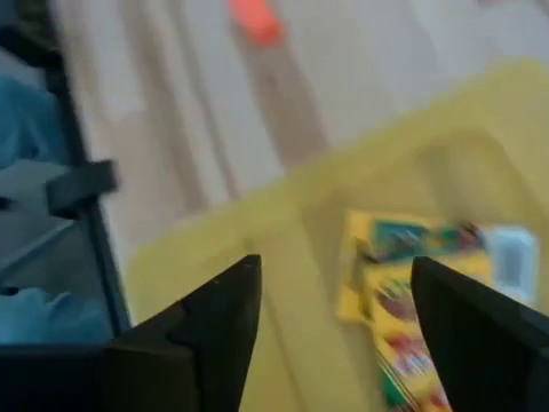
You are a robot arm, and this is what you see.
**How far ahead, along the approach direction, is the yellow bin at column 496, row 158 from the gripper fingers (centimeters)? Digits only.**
15.0

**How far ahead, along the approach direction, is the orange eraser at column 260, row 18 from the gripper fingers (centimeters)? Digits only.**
22.0

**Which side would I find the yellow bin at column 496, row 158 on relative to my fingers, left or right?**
right

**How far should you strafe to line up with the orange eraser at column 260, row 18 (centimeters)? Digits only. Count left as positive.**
4.4

